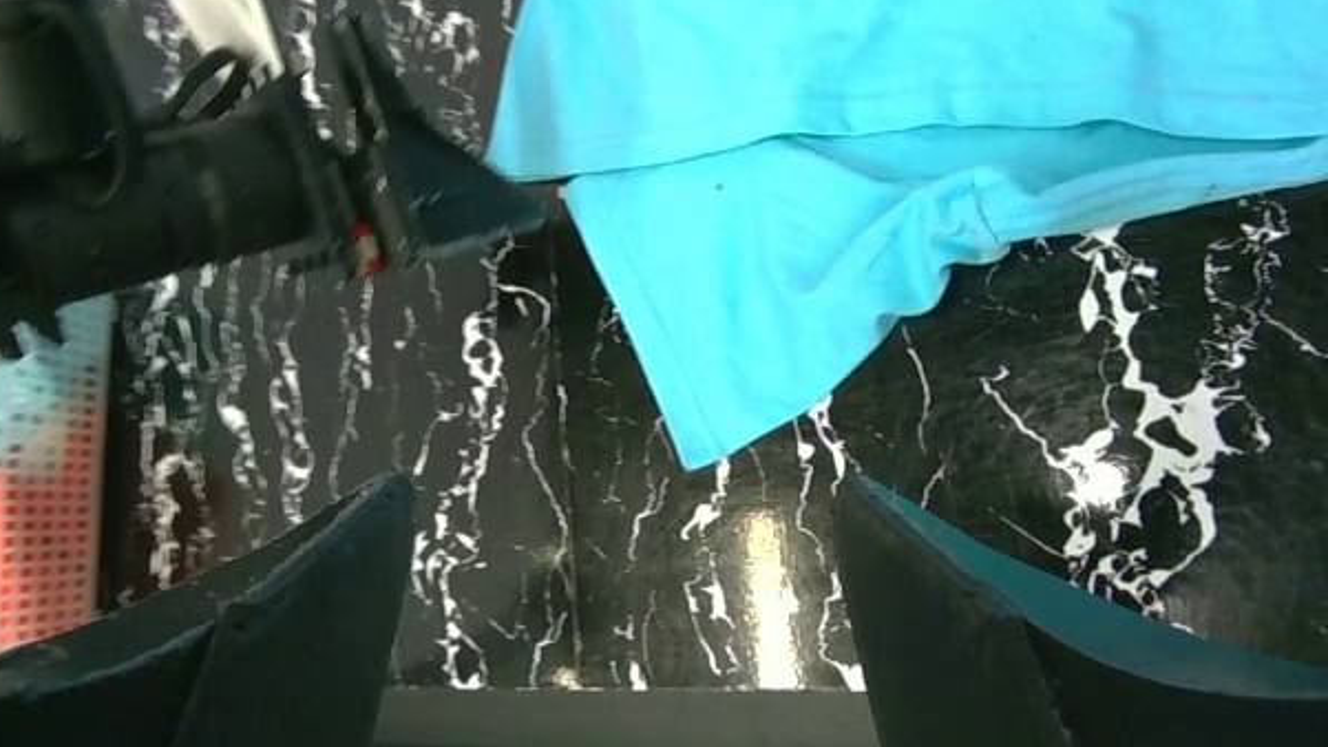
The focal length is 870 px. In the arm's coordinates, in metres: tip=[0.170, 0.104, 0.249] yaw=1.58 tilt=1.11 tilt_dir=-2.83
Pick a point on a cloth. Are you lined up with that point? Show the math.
Cloth: at (820, 74)
Going straight down, the gripper lands at: (932, 509)
Gap right in the picture ≈ -0.034 m
Gap up in the picture ≈ 0.196 m
Picture right, in the arm's axes = (cos(yaw), sin(yaw)) = (cos(1.58), sin(1.58)) = (-0.009, 1.000)
Picture up, in the arm's axes = (-sin(yaw), cos(yaw)) = (-1.000, -0.009)
Move = gap right × picture right + gap up × picture up = -0.034 × (-0.009, 1.000) + 0.196 × (-1.000, -0.009) = (-0.196, -0.036) m
Target = tip + move = (0.170, 0.104) + (-0.196, -0.036) = (-0.026, 0.068) m
Distance to move = √((-0.196)² + (-0.036)²) = 0.199 m
Lined up (within 0.02 m)? 0.199 ≥ 0.02, so no
